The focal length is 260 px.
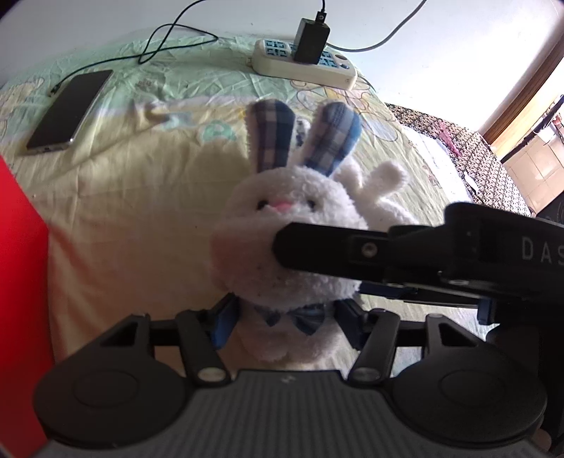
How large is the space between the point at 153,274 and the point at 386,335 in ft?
0.52

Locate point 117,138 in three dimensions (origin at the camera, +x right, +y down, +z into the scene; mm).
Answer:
(-179, -99, 215)

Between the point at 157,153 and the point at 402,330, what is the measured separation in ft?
0.79

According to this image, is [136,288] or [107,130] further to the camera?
[107,130]

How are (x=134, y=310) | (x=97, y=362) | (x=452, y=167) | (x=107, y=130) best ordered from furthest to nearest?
(x=452, y=167)
(x=107, y=130)
(x=134, y=310)
(x=97, y=362)

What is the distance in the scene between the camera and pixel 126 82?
261 mm

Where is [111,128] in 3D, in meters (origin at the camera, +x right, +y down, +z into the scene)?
(-0.194, -0.115, 0.219)

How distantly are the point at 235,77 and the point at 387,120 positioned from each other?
0.24m

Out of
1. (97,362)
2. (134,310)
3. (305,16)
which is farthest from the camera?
(305,16)

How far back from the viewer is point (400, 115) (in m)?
0.67

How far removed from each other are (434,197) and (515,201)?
0.77m

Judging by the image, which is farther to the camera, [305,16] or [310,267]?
[305,16]

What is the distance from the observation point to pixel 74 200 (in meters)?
0.17

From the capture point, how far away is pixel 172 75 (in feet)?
0.95

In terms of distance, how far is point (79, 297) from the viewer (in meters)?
0.14

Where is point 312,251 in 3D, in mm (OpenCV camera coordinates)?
(8, 6, 93)

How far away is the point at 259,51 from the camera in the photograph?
0.32m

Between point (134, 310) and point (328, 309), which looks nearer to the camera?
point (328, 309)

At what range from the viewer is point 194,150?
0.762ft

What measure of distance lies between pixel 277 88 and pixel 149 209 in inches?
9.76

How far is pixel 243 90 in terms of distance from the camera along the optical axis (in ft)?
1.00

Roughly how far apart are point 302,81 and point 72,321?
0.41m

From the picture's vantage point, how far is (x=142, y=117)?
237 mm
